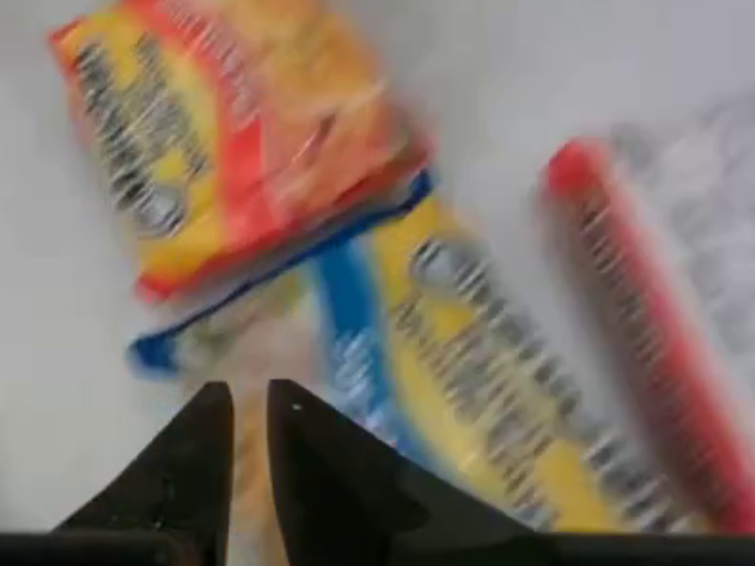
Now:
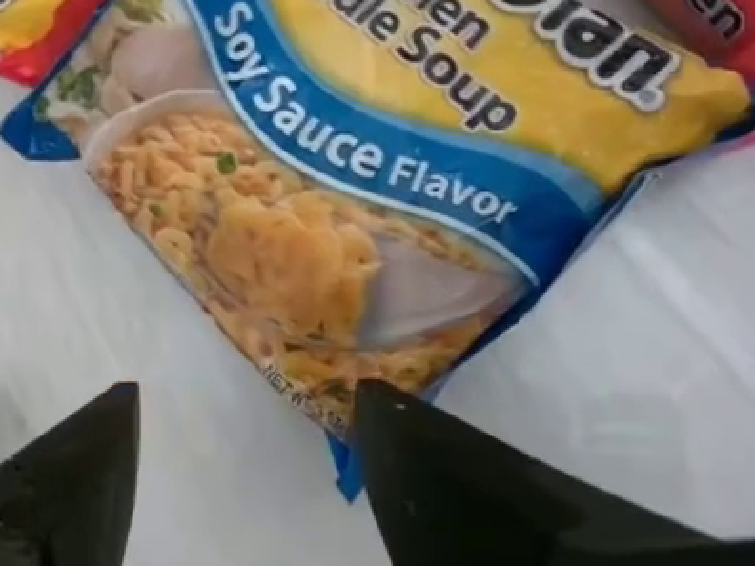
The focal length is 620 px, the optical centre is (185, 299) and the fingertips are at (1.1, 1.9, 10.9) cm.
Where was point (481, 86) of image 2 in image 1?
[531, 484]
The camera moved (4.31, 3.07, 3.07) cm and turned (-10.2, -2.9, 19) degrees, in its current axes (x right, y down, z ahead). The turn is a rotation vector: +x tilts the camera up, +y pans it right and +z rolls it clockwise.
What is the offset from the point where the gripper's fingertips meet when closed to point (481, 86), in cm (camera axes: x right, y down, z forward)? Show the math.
Match in image 1: (531, 484)
Lens distortion: small
Corrected for the turn = (531, 484) rotated by (10.2, 2.9, -19) degrees = (590, 247)
Shift in y = 247 − 86 = 161 px
Pixels from centre = 247 − 299 = -52 px
Depth = (focal length × move down − pixels from centre × move ahead) / shift = (620 × 3.07 − (-52) × 3.07) / 161 = (1903.4 − (-159.64)) / 161 = 2063.04 / 161 = 12.8 cm
Right of the camera = (x − centre x) × depth / focal length = (481 − 185) × 12.8 / 620 = 6.1 cm
Down from the camera = (y − centre y) × depth / focal length = (86 − 299) × 12.8 / 620 = -4.4 cm
From the fingertips = (right, down, depth) − fingertips = (6.1, -4.4, 12.8) − (1.1, 1.9, 10.9) = (5.0, -6.3, 1.9) cm
Between the fingers? no
